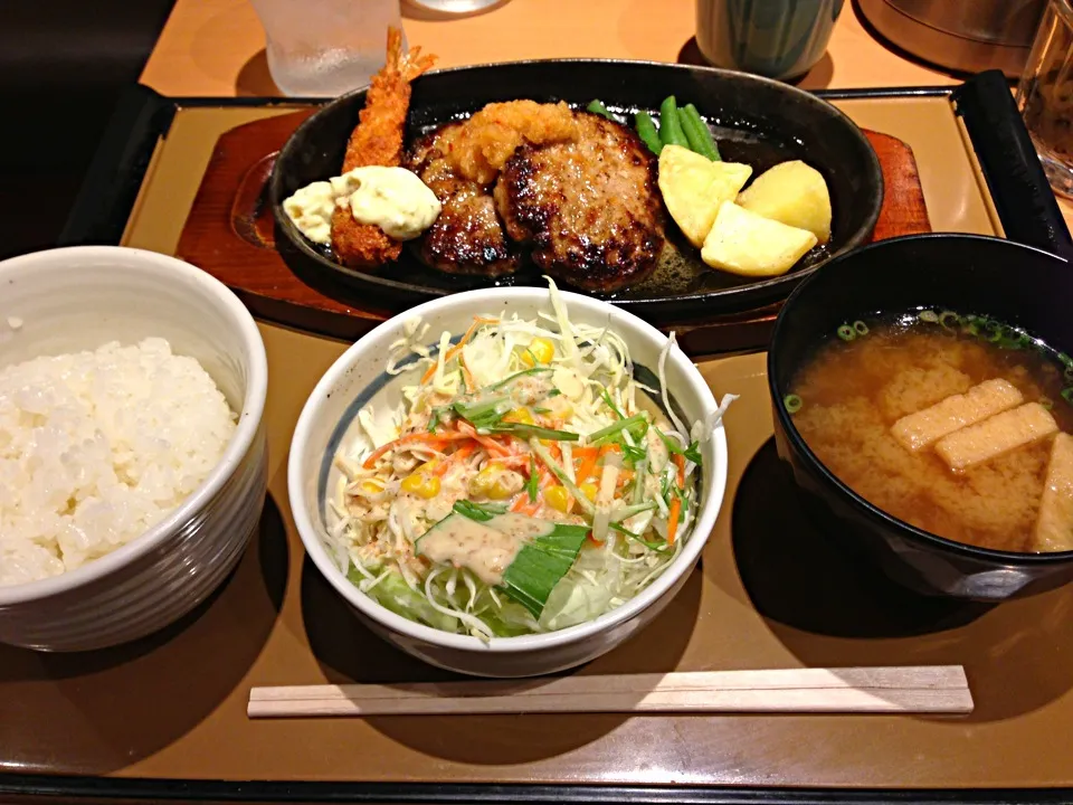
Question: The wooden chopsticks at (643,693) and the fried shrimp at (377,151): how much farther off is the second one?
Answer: It's 13.6 cm farther away.

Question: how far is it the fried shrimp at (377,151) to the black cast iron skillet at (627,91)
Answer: Looks like 11.6 cm.

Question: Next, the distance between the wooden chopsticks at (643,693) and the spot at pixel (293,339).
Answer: Approximately 18.9 cm.

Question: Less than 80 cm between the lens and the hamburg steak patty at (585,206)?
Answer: Yes

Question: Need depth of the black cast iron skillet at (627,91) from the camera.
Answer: 48.6 cm from the camera.

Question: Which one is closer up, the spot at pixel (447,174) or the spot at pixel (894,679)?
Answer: The spot at pixel (894,679).

